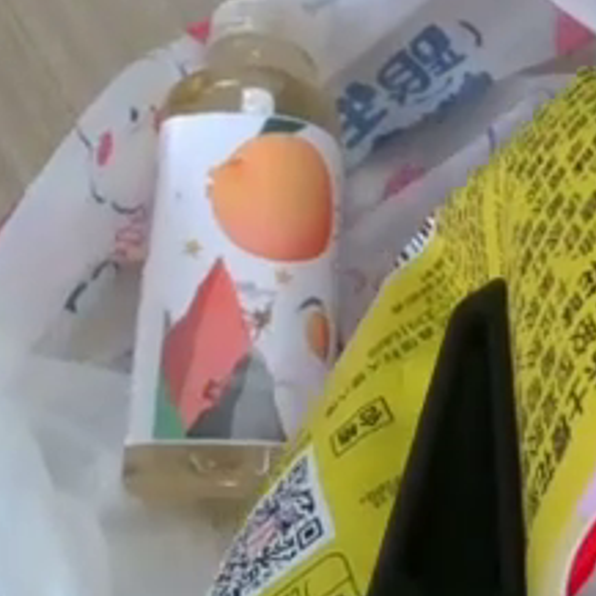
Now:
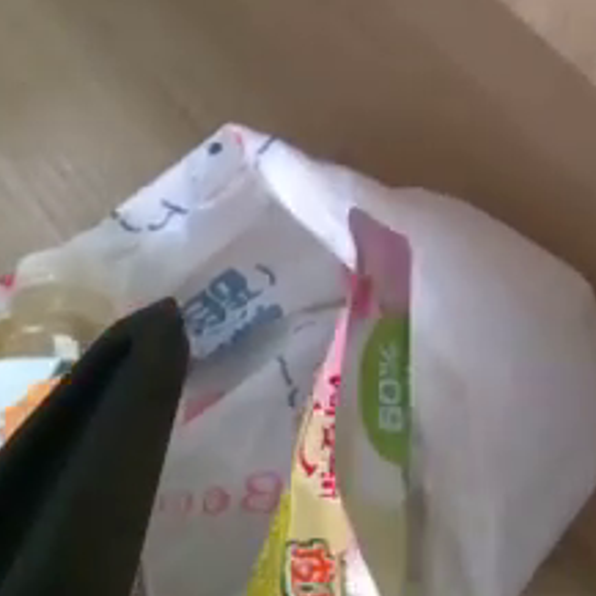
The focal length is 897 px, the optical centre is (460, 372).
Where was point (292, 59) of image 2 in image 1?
out of view
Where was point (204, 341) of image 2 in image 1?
[408, 111]
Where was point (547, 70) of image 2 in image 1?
out of view
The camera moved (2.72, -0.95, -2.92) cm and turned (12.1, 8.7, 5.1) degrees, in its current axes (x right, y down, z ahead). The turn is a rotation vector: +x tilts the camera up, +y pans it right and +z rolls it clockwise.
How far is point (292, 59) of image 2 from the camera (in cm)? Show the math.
In image 1: out of view, so can't triangulate
Depth by eye ≈ 47.8 cm
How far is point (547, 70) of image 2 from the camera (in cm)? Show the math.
In image 1: out of view, so can't triangulate
Depth by eye ≈ 49.7 cm
